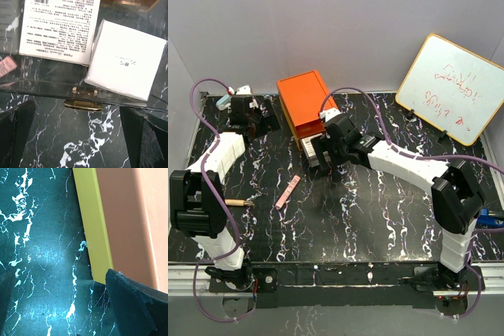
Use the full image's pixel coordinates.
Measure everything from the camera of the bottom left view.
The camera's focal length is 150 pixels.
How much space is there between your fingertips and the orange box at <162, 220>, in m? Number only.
0.121
